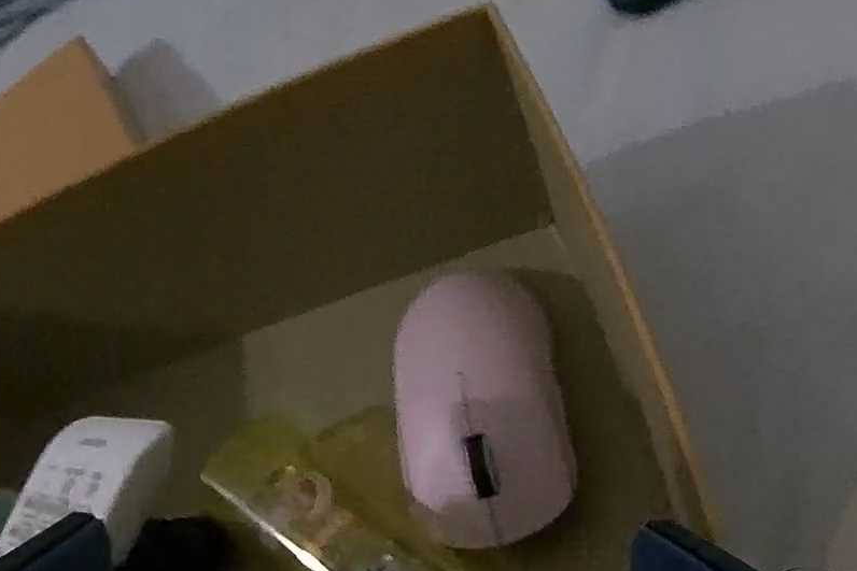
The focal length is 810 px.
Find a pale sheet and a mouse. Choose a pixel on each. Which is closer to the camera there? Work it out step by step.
Pale sheet: pixel (811, 169), depth: about 30.5 cm
Mouse: pixel (482, 405), depth: about 26.6 cm
Depths: 26.6 < 30.5
Closer: mouse
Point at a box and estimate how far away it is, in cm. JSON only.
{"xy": [186, 212], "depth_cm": 29.7}
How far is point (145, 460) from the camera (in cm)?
18.7
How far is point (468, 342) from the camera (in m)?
0.280
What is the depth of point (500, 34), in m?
0.247
